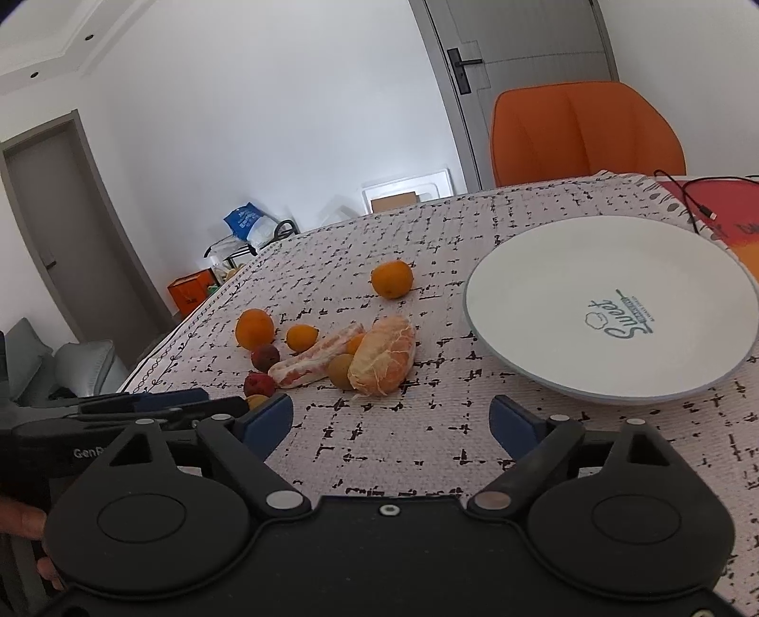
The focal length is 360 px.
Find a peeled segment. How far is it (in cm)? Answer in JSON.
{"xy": [383, 360], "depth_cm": 22.4}
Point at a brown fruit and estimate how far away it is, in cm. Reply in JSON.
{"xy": [338, 367], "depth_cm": 23.7}
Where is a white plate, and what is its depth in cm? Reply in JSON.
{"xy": [605, 309], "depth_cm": 21.6}
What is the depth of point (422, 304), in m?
0.30
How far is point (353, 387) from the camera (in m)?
0.24
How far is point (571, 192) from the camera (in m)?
0.42
